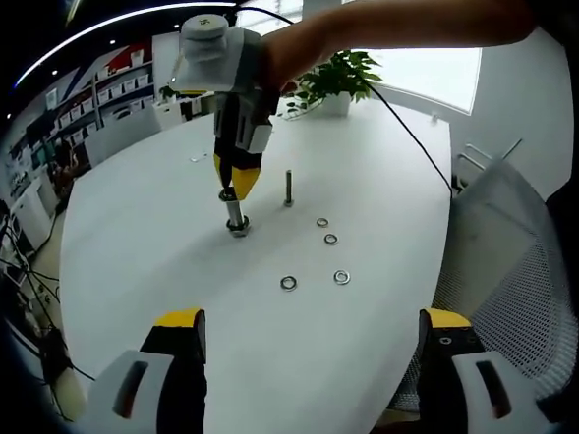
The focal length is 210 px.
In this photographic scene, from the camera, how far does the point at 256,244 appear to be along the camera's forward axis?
0.276 metres

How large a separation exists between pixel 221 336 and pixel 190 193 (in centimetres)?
28.8

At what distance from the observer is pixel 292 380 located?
0.144 meters

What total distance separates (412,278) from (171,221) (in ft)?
1.234

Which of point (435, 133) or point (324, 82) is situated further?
point (435, 133)

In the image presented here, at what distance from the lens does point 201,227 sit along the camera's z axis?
0.990 feet

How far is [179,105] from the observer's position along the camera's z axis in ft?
5.650

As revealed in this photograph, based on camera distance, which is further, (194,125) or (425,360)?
(194,125)

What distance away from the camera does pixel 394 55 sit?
5.081 ft

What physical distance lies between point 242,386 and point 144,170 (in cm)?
58.6

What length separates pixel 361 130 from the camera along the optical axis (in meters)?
0.724

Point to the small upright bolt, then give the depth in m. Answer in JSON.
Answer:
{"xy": [287, 188], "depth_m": 0.322}

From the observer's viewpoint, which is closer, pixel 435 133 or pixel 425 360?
pixel 425 360

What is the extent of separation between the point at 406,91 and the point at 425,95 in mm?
215

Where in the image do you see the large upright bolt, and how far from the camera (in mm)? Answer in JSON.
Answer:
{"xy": [237, 225], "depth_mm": 278}

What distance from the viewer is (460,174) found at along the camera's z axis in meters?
1.042

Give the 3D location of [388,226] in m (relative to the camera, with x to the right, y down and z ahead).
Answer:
(0.156, 0.014, 0.302)

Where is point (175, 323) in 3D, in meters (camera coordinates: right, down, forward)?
(-0.060, 0.054, 0.085)

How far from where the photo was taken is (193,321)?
3.49 inches
